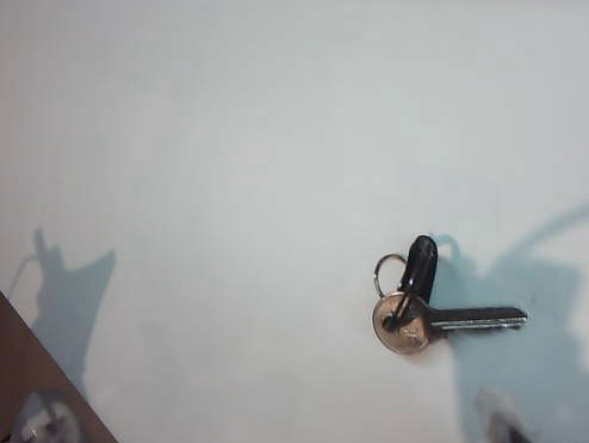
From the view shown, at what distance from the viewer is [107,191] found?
16.22 inches

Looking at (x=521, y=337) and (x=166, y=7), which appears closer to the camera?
(x=521, y=337)

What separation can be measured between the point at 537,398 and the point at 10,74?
0.587 metres

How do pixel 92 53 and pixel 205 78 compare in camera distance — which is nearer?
pixel 205 78

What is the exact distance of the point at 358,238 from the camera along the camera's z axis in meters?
0.239

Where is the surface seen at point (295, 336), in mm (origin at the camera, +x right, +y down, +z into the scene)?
(0, 56, 265)

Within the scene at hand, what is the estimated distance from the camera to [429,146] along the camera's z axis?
0.704ft

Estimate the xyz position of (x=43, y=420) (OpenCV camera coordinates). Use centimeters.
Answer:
(-20.6, 16.4, 46.7)

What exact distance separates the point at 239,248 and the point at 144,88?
0.154 meters

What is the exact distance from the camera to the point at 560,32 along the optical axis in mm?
179

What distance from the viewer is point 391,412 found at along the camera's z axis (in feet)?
0.728

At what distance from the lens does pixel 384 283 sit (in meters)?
0.227

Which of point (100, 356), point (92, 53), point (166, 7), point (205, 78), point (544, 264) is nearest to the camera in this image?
point (544, 264)

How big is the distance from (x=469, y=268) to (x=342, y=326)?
0.224ft

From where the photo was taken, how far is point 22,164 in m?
0.540

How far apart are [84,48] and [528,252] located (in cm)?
40.1

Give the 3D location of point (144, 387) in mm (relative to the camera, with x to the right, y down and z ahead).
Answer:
(-96, 106, 359)

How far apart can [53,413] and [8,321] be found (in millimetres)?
130

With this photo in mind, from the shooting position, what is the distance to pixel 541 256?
0.180 metres

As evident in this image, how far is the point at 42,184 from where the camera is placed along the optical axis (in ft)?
1.647

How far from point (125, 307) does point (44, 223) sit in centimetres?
16.0

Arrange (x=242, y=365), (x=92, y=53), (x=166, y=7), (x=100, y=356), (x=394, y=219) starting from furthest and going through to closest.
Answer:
(x=92, y=53) → (x=100, y=356) → (x=166, y=7) → (x=242, y=365) → (x=394, y=219)
